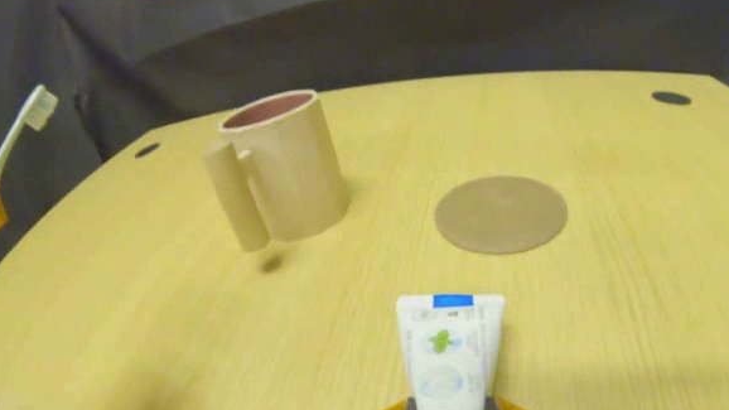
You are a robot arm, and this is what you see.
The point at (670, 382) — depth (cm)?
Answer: Roughly 12.7 cm from the viewpoint.
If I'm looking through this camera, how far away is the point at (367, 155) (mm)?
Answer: Approximately 416 mm.
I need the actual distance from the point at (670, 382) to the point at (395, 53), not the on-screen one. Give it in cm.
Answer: Around 64.2 cm, point to point.
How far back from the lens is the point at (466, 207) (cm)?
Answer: About 29.1 cm from the camera.
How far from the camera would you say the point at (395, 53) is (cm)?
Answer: That's 63.5 cm.
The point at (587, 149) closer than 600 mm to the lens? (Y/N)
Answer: Y
